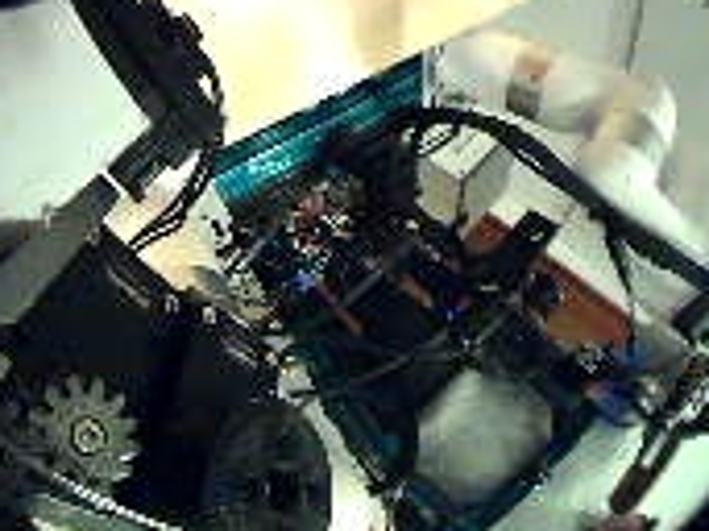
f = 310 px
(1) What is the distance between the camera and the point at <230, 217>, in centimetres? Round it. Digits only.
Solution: 36
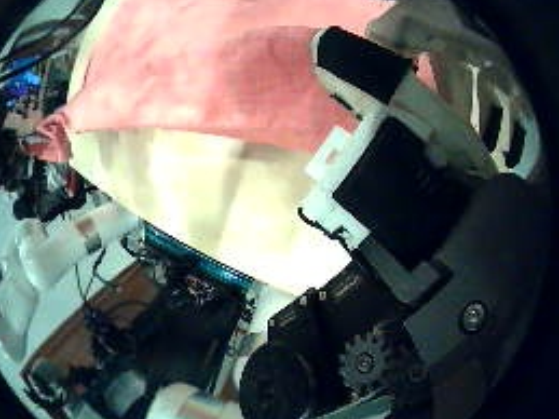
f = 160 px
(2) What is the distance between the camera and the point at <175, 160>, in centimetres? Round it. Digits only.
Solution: 21
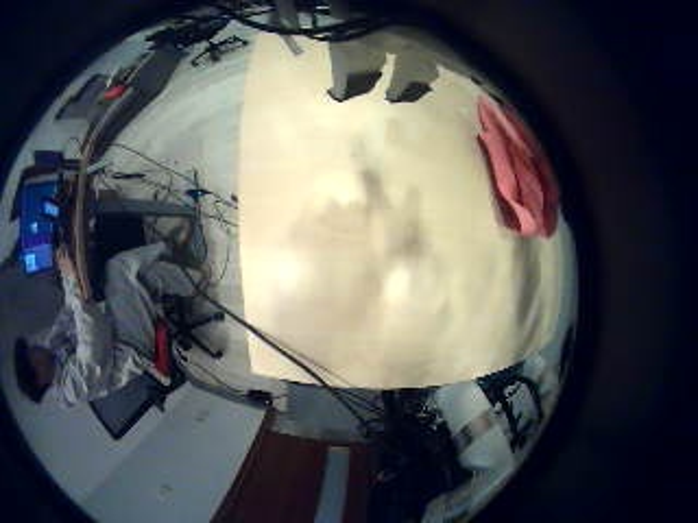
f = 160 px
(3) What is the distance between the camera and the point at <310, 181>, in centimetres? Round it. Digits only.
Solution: 16
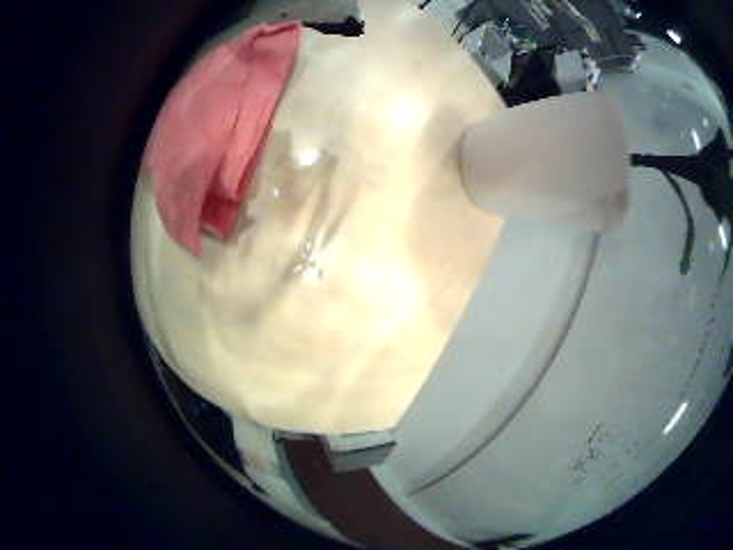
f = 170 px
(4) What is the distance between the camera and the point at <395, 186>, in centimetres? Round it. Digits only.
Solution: 19
